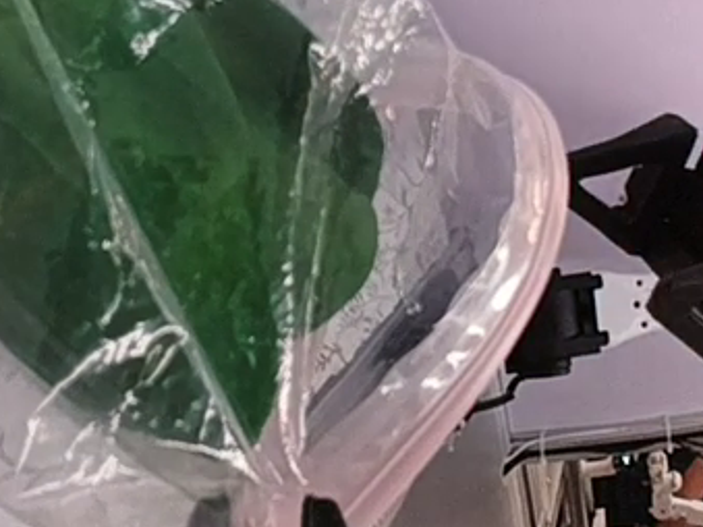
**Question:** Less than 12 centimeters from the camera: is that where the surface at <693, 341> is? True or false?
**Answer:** False

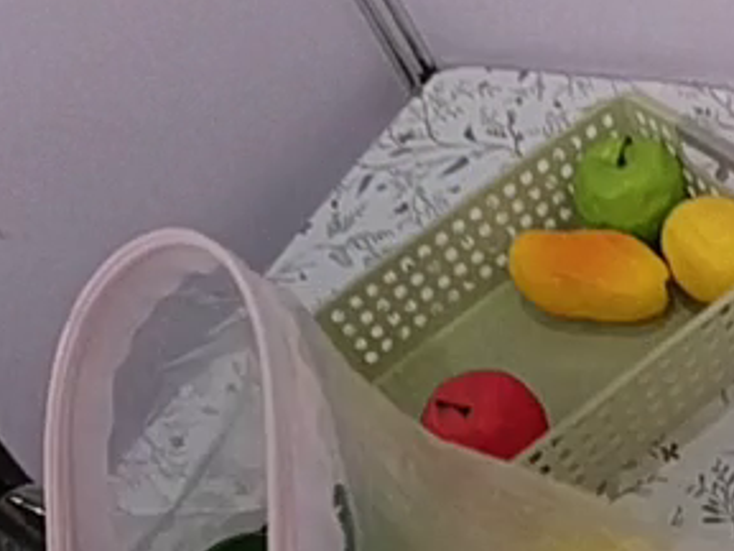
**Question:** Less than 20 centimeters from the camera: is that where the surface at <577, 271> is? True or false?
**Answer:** False

